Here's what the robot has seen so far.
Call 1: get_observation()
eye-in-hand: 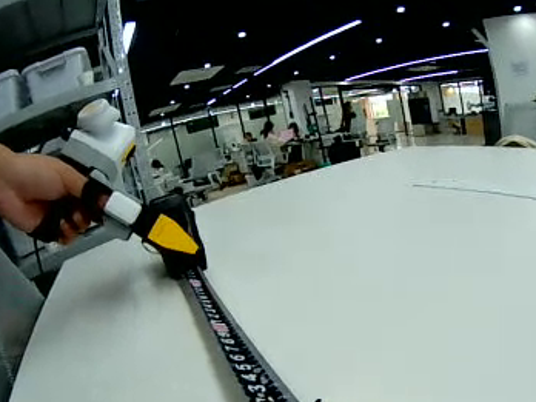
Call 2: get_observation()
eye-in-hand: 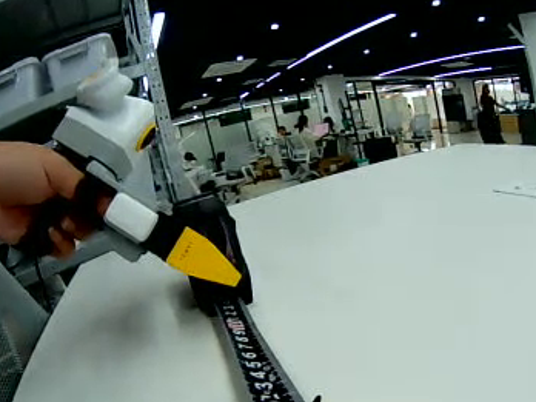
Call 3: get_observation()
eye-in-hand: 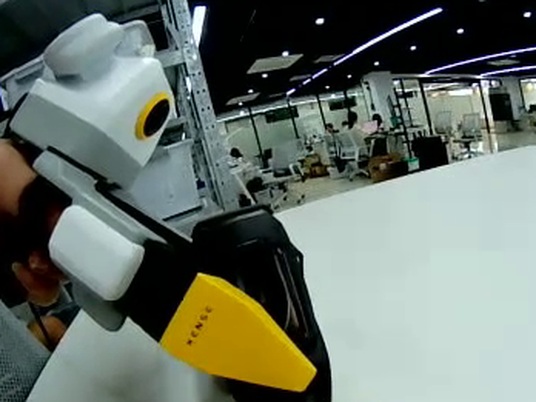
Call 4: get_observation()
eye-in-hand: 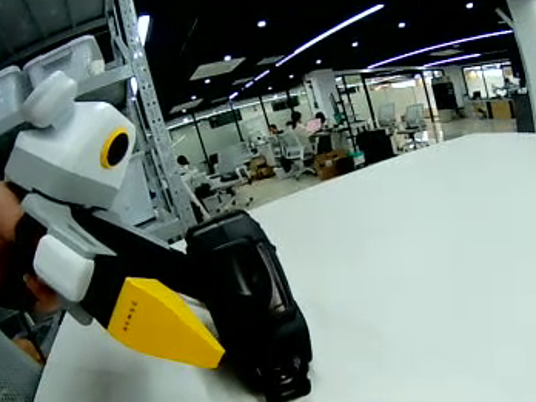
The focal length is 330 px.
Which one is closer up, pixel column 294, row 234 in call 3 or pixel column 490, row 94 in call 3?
It's pixel column 294, row 234 in call 3.
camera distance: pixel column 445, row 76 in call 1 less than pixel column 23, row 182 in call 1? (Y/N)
N
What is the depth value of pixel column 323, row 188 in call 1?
I'd say 63.2 centimetres.
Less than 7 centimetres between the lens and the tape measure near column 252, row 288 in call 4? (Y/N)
N
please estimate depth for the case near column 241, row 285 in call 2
Its depth is about 23.0 centimetres.
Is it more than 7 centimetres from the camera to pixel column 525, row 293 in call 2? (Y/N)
Y
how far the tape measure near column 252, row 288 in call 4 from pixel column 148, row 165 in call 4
I get 114.4 centimetres.
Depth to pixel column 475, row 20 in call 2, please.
I'd estimate 410.4 centimetres.
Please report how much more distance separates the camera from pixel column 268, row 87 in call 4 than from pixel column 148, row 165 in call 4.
About 450.9 centimetres further away.
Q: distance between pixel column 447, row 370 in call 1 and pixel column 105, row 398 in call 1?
About 19.3 centimetres apart.
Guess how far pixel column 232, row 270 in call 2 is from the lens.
I'd estimate 22.3 centimetres.
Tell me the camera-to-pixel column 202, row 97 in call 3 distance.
It's 95.9 centimetres away.
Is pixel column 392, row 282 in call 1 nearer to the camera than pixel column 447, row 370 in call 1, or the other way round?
Pixel column 447, row 370 in call 1.
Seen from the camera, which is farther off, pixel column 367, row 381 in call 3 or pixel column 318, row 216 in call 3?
My answer is pixel column 318, row 216 in call 3.
